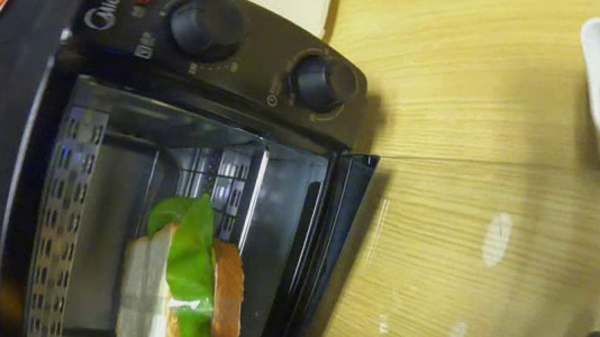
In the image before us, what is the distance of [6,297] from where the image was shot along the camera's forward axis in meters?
0.097

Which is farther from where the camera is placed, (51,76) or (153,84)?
(153,84)

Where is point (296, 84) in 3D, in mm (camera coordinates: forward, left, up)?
(166, 0, 44)

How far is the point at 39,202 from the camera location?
109 mm

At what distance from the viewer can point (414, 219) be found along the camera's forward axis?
204mm

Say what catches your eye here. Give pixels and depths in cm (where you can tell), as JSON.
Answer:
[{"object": "black toaster oven", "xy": [141, 60], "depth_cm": 12.6}, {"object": "sandwich", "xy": [185, 302]}]

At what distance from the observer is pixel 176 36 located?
132 millimetres

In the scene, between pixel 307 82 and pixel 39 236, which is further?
pixel 307 82

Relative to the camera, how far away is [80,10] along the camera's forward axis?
110mm

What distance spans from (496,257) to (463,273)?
0.067 feet

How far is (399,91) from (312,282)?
6.01 inches

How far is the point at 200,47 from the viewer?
13.5 centimetres

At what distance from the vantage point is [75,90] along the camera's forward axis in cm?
11.9

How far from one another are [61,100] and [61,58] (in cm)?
1.9

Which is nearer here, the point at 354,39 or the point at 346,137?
the point at 346,137

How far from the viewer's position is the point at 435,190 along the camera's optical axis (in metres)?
0.200

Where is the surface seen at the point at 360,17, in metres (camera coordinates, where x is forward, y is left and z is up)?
(0.292, -0.060, 0.150)

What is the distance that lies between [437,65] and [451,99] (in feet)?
0.103
